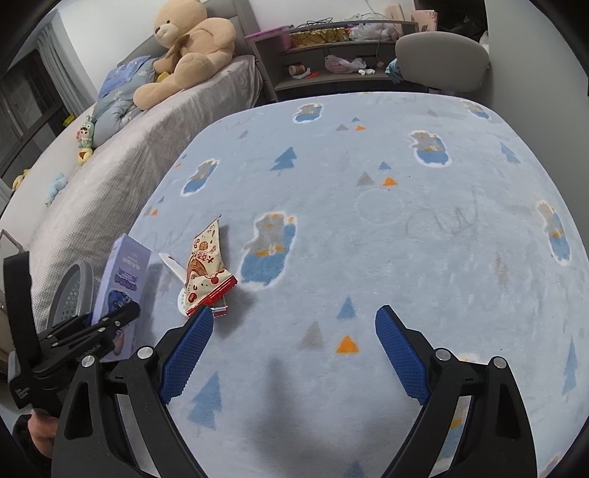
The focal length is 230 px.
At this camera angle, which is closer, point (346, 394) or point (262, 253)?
point (346, 394)

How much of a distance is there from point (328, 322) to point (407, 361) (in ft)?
0.307

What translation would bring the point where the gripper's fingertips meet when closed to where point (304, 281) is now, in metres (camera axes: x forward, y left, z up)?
(0.061, -0.007, 0.007)

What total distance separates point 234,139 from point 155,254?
0.256 metres

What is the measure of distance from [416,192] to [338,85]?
105.0cm

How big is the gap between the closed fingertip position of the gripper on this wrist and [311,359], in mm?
53

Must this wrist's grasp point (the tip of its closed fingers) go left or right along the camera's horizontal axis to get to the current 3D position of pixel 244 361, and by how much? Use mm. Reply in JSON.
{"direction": "left", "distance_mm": 42}

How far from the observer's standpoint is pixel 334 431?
0.116 m

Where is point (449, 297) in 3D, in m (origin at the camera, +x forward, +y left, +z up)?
(0.146, -0.122, -0.041)

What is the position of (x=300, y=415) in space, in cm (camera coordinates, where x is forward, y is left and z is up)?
(12.9, -0.4, -12.2)

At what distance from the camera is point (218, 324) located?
186 mm

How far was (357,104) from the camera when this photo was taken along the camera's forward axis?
353 mm

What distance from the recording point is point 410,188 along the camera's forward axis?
0.703 feet

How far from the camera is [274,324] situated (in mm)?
175

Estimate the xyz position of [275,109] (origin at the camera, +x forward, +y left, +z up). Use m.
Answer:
(0.423, 0.044, 0.297)

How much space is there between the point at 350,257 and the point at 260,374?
4.79 inches

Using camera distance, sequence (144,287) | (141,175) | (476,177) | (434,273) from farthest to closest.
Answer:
(141,175) → (144,287) → (476,177) → (434,273)

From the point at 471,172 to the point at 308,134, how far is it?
0.243 m

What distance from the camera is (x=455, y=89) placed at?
494mm

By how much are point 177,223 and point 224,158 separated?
0.461 ft

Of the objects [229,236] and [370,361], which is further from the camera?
[229,236]

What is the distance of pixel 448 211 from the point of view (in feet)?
0.613

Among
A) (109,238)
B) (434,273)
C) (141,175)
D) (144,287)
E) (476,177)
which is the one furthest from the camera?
(141,175)

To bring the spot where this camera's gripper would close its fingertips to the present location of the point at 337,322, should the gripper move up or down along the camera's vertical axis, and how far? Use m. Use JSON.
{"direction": "down", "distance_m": 0.022}

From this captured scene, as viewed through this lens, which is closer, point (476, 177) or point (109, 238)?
point (476, 177)

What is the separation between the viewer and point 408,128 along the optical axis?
0.277 meters

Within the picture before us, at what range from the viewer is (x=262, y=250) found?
8.64 inches
